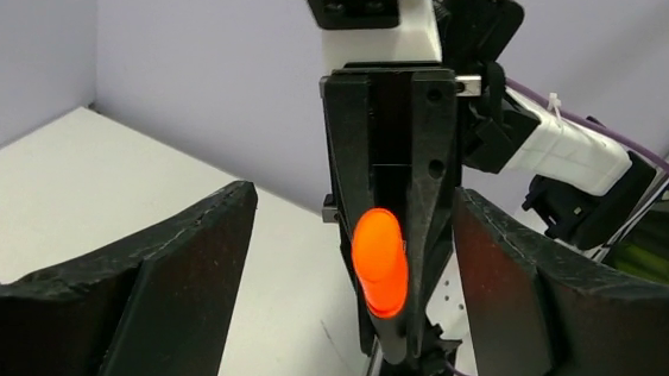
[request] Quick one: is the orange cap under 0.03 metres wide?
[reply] Yes.
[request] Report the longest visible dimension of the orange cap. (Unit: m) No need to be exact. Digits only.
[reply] 0.04
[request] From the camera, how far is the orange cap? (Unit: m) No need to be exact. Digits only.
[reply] 0.15
